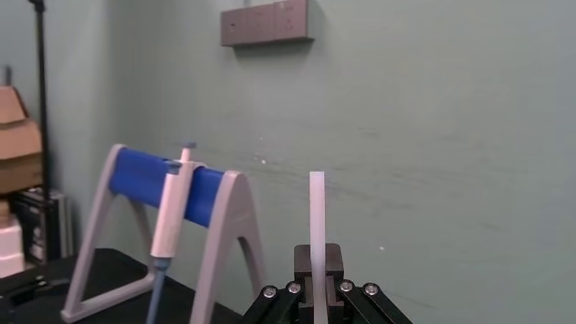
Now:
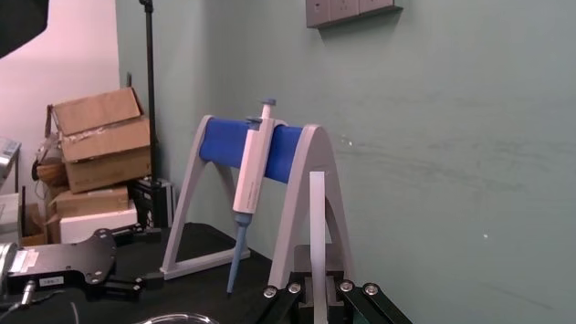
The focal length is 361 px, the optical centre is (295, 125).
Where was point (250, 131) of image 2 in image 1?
[169, 176]
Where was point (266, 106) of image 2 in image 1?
[185, 149]
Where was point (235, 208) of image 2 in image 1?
[153, 253]
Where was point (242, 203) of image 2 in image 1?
[161, 248]
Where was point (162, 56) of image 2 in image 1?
[52, 52]
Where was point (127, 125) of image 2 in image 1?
[8, 130]
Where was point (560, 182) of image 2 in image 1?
[438, 204]
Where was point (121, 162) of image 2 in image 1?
[0, 172]
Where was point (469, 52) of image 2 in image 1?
[371, 87]
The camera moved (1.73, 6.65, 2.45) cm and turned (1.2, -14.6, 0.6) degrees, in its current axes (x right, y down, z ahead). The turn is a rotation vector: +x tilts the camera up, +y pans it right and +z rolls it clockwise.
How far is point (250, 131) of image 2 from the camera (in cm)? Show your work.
Same point in image 1: (169, 176)
Lens distortion: small
With the camera's turn undone = (169, 176) rotated by (-1.2, 14.6, -0.6) degrees = (266, 182)
Disparity in y = 182 − 131 = 51 px
Pixels from centre = 182 − 125 = 57 px
Depth = (focal length × move down − pixels from centre × move ahead) / disparity = (361 × 6.65 − 57 × 2.45) / 51 = (2400.65 − 139.65) / 51 = 2261 / 51 = 44.3 cm
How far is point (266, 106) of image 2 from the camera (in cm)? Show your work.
Same point in image 1: (185, 149)
Lens distortion: small
With the camera's turn undone = (185, 149) rotated by (-1.2, 14.6, -0.6) degrees = (280, 156)
Disparity in y = 156 − 106 = 50 px
Pixels from centre = 156 − 125 = 31 px
Depth = (focal length × move down − pixels from centre × move ahead) / disparity = (361 × 6.65 − 31 × 2.45) / 50 = (2400.65 − 75.95) / 50 = 2324.7 / 50 = 46.5 cm
